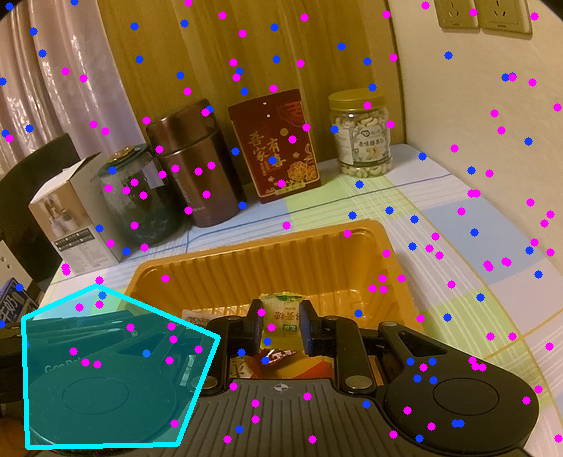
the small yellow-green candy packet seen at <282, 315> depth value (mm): 127
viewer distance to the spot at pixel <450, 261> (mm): 247
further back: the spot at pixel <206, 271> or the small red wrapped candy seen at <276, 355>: spot at pixel <206, 271>
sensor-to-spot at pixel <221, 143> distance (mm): 372
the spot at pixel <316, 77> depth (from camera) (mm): 393
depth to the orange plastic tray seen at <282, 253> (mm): 247
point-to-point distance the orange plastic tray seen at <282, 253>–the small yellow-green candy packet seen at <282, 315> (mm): 123
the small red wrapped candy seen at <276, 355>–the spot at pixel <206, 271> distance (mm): 113
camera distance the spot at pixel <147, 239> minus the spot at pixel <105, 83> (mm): -507
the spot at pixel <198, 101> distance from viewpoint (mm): 323
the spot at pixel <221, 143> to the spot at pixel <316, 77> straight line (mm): 207
